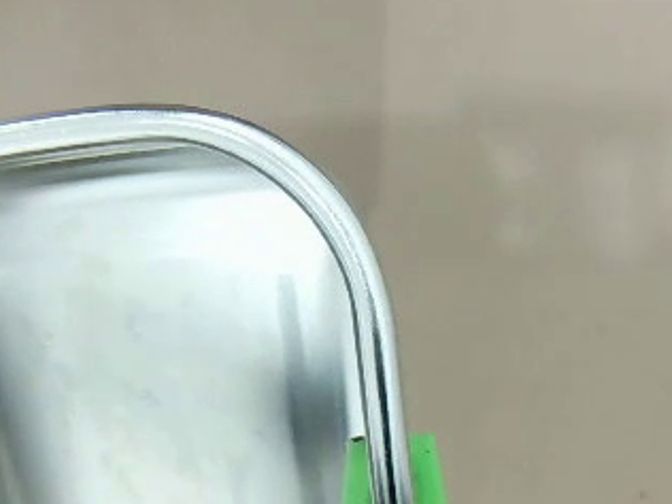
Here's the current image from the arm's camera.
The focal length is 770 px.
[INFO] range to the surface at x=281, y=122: 321 millimeters.
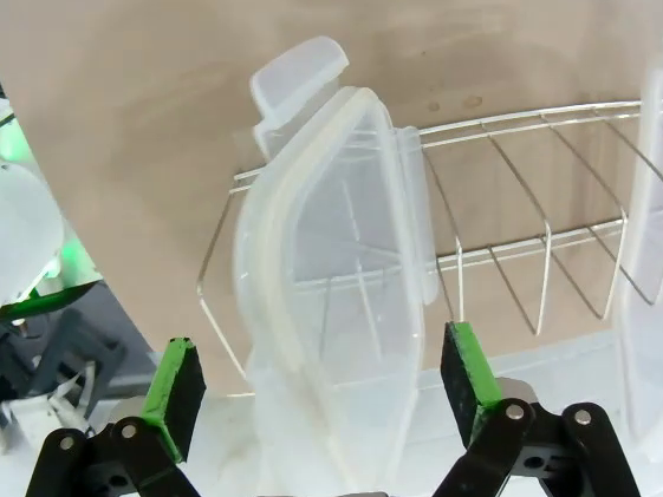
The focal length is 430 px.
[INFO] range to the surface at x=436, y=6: 194 millimeters.
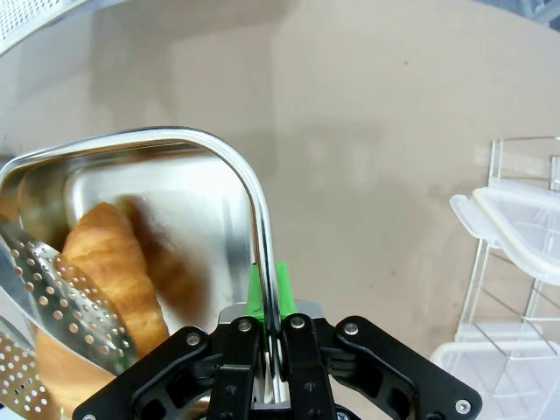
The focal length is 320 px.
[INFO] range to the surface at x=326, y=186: 303 millimeters.
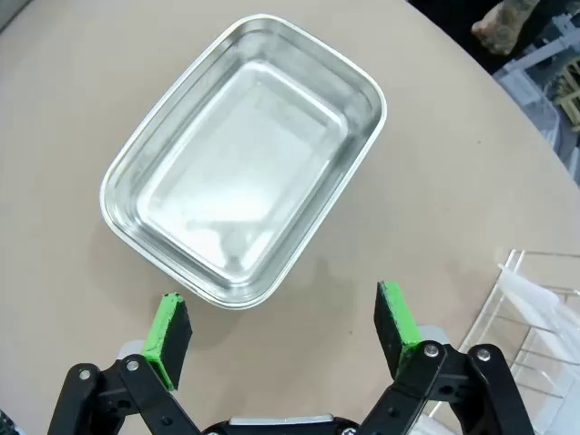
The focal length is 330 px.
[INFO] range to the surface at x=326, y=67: 237 millimeters.
